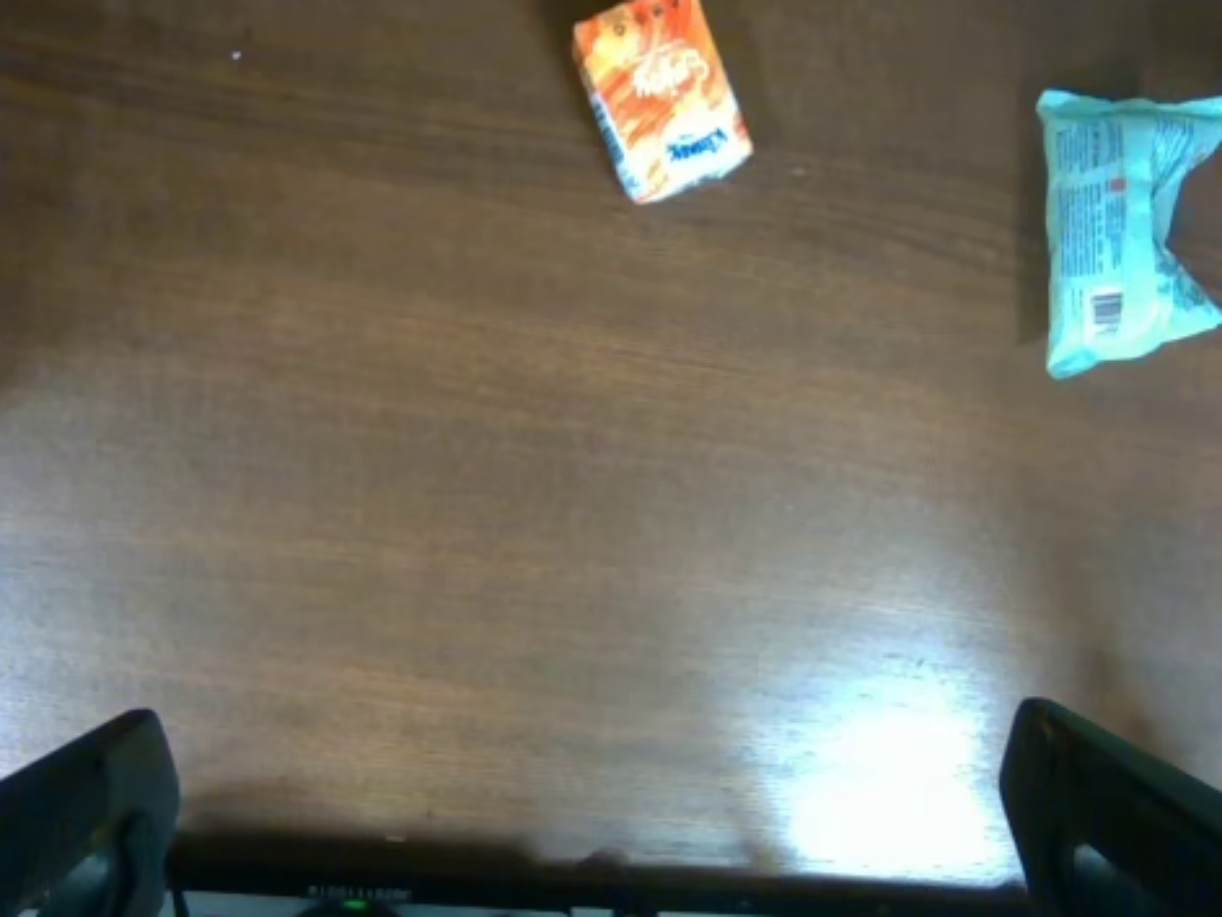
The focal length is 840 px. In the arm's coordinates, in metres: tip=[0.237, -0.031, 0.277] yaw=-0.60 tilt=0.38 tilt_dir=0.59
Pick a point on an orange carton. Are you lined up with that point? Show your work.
Orange carton: at (648, 55)
Where the gripper would land: (498, 464)
Gap right in the picture ≈ 0.059 m
Gap up in the picture ≈ 0.170 m
Picture right, in the arm's axes = (cos(yaw), sin(yaw)) = (cos(-0.60), sin(-0.60)) = (0.825, -0.565)
Picture up, in the arm's axes = (-sin(yaw), cos(yaw)) = (0.565, 0.825)
Move = gap right * picture right + gap up * picture up = 0.059 * (0.825, -0.565) + 0.170 * (0.565, 0.825) = (0.145, 0.107) m
Goal = tip + move = (0.237, -0.031) + (0.145, 0.107) = (0.382, 0.076) m
Distance to move = sqrt(0.145^2 + 0.107^2) = 0.180 m
Lined up (within 0.02 m)? 0.180 >= 0.02, so no
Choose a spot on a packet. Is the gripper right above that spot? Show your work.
Packet: at (1124, 146)
Where the gripper would land: (498, 464)
Gap right in the picture ≈ 0.274 m
Gap up in the picture ≈ 0.144 m
Picture right, in the arm's axes = (cos(yaw), sin(yaw)) = (cos(-0.60), sin(-0.60)) = (0.825, -0.565)
Picture up, in the arm's axes = (-sin(yaw), cos(yaw)) = (0.565, 0.825)
Move = gap right * picture right + gap up * picture up = 0.274 * (0.825, -0.565) + 0.144 * (0.565, 0.825) = (0.307, -0.036) m
Goal = tip + move = (0.237, -0.031) + (0.307, -0.036) = (0.544, -0.067) m
Distance to move = sqrt(0.307^2 + (-0.036)^2) = 0.309 m
Lined up (within 0.02 m)? 0.309 >= 0.02, so no
